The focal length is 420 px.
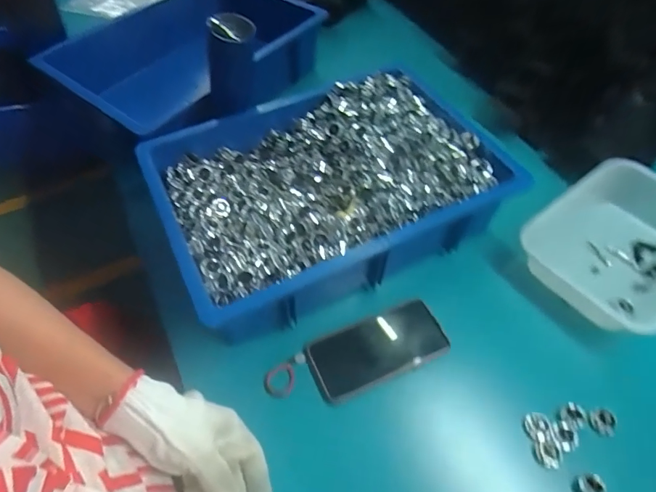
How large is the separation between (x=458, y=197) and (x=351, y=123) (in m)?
0.200

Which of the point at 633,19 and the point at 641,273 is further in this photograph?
the point at 633,19

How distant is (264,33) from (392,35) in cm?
31.5

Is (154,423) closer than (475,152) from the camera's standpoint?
Yes

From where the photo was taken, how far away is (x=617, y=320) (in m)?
0.552

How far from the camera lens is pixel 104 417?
33.9cm

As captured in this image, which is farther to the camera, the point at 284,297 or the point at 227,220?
the point at 227,220

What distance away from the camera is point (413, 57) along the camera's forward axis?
1005mm

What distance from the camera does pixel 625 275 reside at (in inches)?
25.39

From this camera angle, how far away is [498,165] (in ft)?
2.008

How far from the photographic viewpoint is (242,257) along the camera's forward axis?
51.7cm

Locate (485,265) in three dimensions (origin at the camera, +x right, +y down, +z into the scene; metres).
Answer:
(0.232, 0.029, 0.642)

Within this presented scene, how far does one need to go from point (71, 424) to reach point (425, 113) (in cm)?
61.7

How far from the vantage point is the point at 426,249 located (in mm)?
612

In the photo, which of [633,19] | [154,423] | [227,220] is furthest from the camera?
[633,19]

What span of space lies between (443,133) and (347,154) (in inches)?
6.23

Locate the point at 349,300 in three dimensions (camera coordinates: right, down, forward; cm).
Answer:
(3.0, 7.7, 60.9)

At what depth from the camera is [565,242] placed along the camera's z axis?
0.636 meters

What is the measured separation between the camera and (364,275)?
0.585 meters

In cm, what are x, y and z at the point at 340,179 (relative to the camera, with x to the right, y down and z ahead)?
(1.8, -9.9, 63.2)

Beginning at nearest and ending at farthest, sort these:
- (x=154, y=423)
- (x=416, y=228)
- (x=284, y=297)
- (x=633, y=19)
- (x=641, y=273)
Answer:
(x=154, y=423), (x=284, y=297), (x=416, y=228), (x=641, y=273), (x=633, y=19)

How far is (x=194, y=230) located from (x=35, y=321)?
0.808 ft

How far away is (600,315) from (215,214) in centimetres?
53.2
